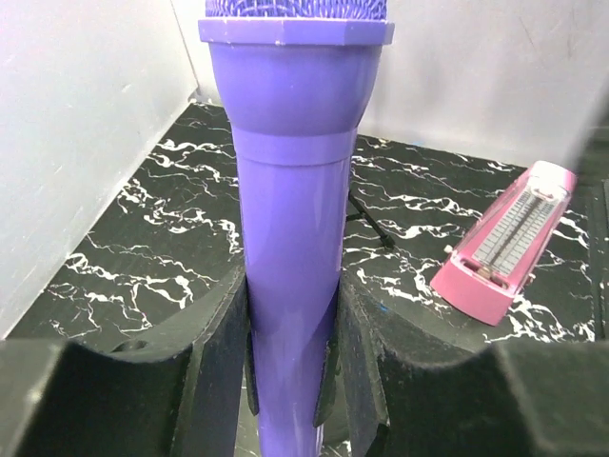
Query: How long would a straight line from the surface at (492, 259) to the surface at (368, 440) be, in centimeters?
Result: 38.6 centimeters
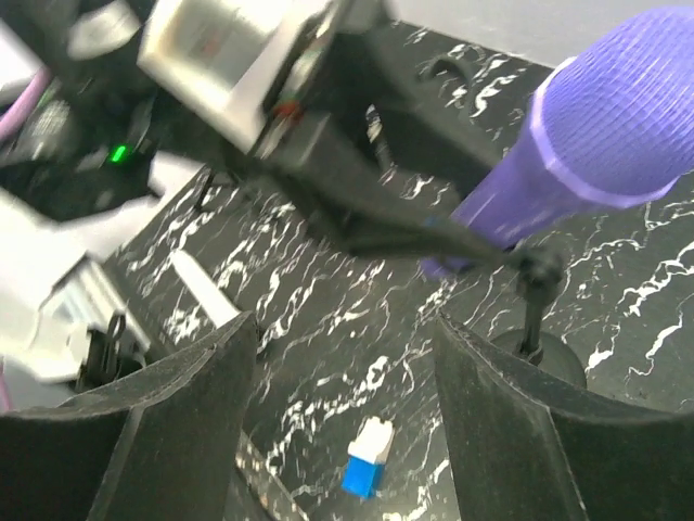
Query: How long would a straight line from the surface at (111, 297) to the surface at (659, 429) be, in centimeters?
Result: 85.4 centimeters
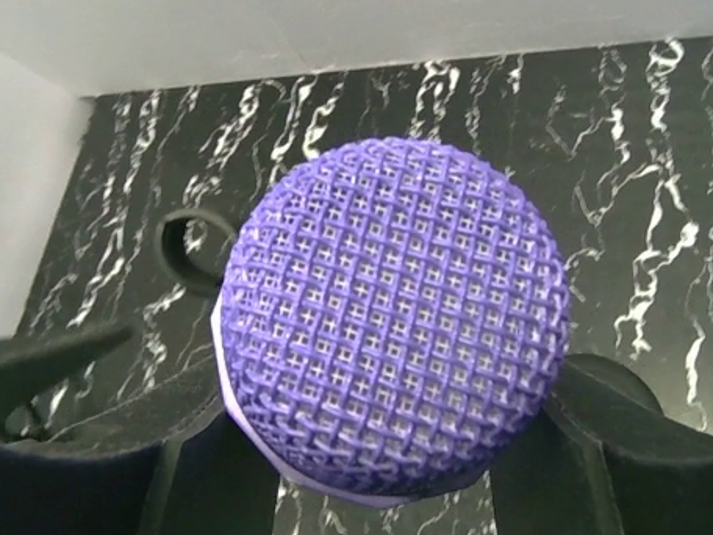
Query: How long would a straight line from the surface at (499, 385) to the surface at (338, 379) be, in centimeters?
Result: 2.2 centimeters
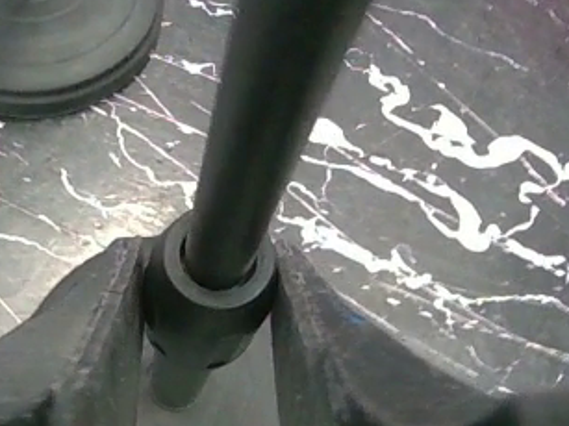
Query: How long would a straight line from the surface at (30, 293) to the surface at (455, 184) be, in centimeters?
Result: 18.4 centimeters
